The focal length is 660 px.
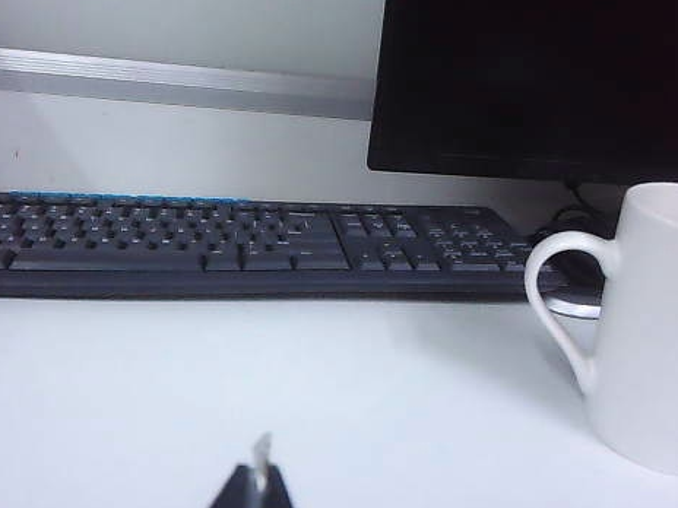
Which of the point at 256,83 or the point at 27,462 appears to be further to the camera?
the point at 256,83

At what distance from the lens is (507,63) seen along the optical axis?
428 millimetres

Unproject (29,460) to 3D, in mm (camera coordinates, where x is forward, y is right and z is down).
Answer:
(280, -129, 86)

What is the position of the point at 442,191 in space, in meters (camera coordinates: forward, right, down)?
(0.640, 0.100, -0.060)

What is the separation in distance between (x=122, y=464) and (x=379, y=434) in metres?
0.12

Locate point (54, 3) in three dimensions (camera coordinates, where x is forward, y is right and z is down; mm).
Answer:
(557, -244, -215)

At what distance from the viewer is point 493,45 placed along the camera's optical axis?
42.2cm

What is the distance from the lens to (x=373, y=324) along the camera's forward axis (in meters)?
0.41

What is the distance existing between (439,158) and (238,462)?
0.817 feet

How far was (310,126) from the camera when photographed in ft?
1.97

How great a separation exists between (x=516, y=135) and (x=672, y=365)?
0.20 metres

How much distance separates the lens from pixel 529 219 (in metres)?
0.65

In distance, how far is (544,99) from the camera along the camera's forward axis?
1.445 ft

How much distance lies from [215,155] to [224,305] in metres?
0.23

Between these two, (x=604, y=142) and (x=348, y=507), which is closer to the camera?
(x=348, y=507)

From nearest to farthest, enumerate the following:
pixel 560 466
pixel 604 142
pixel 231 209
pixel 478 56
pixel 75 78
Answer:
1. pixel 560 466
2. pixel 478 56
3. pixel 604 142
4. pixel 231 209
5. pixel 75 78

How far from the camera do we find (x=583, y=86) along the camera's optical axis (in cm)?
43.8

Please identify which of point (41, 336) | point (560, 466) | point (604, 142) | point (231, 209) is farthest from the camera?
point (231, 209)

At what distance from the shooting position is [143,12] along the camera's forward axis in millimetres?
568

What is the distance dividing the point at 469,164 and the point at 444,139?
2.6 cm

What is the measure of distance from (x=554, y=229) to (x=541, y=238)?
0.048 feet

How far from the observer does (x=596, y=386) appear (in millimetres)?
339

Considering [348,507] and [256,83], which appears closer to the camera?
[348,507]
